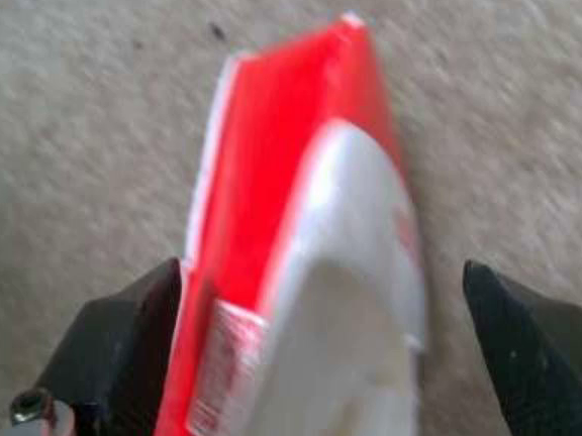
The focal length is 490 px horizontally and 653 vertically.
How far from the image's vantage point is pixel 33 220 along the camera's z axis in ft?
0.69

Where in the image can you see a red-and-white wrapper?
(300, 335)

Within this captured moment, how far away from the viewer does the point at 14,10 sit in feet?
0.76

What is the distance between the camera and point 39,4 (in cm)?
23.0

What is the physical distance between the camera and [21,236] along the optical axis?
8.29 inches

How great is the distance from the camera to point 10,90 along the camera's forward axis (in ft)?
0.74
